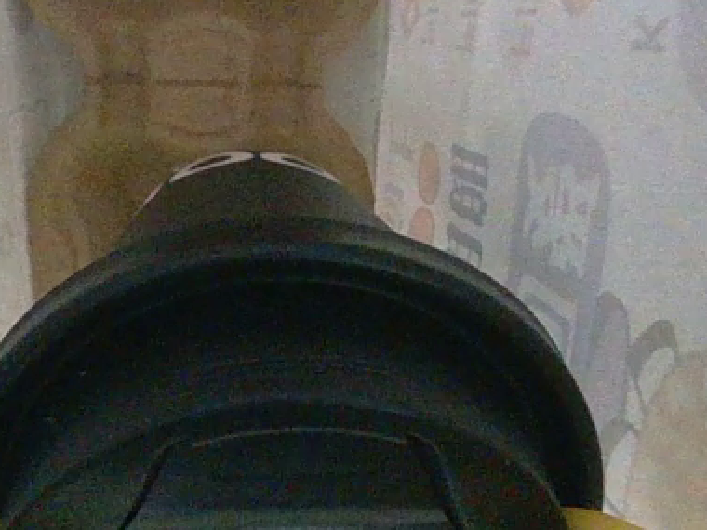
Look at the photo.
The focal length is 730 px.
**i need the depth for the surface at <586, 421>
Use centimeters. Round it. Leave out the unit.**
9

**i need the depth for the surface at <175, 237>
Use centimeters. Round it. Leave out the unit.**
8

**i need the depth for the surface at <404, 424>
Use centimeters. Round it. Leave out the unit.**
7

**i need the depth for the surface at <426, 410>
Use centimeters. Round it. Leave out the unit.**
7

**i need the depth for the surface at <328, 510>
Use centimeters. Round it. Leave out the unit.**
7

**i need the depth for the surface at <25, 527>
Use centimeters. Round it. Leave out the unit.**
7

